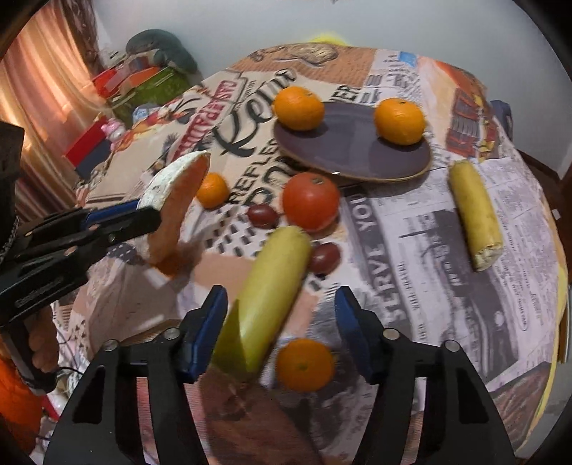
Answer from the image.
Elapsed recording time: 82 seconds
Q1. what is distance of the printed tablecloth at <411, 250> to the camera
Measure in cm. Return JSON.
A1. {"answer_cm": 15.9}

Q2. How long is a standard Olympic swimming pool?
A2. A standard Olympic swimming pool is 50 metres long.

Q3. Which has more distance from the camera: the dark round plate at <354, 154> or the spot at <180, 90>? Return JSON.
A3. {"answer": "spot at <180, 90>"}

Q4. What's the depth of the spot at <448, 243> in this frame in cm? Return JSON.
A4. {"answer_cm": 15.5}

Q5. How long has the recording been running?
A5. The recording has been running for 82 seconds.

Q6. What's the distance to the spot at <318, 399> from the camera position in cm? Return JSON.
A6. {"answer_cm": 11.0}

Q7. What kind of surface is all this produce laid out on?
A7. It is laid out on a table covered with a cloth printed with text and pictures.

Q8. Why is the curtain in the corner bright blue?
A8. It isn't blue; it's orange-brown.

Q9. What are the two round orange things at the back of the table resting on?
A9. A dark round plate

